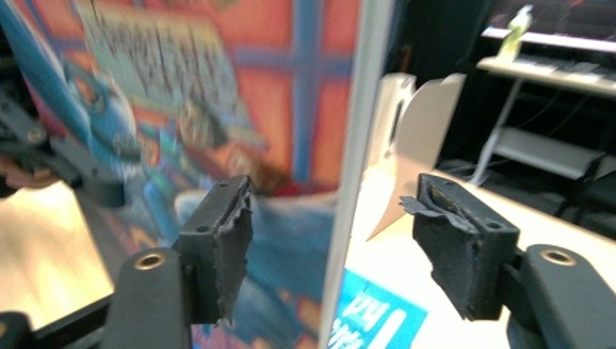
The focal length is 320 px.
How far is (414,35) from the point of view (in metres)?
2.031

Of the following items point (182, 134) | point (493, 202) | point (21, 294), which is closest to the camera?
point (182, 134)

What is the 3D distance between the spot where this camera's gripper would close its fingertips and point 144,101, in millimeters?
82

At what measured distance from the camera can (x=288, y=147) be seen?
100mm

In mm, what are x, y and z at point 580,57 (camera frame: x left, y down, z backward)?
(-1298, -557, -1492)

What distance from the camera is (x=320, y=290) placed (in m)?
0.120

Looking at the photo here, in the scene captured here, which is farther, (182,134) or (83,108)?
(83,108)

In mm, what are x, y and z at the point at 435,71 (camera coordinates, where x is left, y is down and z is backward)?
(-751, -604, -1851)

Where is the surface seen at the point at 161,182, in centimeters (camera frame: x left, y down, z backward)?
(6.4, 0.3, -13.9)

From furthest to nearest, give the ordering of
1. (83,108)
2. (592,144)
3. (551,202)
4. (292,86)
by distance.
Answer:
(551,202)
(592,144)
(83,108)
(292,86)

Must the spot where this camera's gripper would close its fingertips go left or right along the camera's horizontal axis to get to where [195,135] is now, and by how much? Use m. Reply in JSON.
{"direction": "left", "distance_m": 0.050}

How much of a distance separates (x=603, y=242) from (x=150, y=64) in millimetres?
549

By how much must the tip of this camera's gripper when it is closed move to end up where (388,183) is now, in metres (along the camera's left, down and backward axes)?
(-0.113, 0.007, -0.364)

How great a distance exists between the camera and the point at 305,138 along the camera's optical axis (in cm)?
9.8

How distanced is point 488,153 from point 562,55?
58.0cm

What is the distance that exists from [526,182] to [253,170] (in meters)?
2.257

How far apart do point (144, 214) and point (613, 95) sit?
1607 mm

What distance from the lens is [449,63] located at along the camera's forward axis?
1.709 m

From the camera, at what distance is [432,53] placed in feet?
6.185

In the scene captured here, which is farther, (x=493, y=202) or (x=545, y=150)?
(x=545, y=150)

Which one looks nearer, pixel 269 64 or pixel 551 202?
pixel 269 64

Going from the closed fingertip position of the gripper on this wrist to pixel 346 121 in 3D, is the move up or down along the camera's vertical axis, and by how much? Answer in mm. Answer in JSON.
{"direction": "up", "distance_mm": 22}

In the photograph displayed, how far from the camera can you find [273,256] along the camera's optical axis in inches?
4.91

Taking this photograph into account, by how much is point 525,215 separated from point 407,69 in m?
1.883

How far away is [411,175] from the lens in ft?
1.211

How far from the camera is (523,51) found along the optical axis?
5.200 ft

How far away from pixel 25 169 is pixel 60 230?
14.0 centimetres
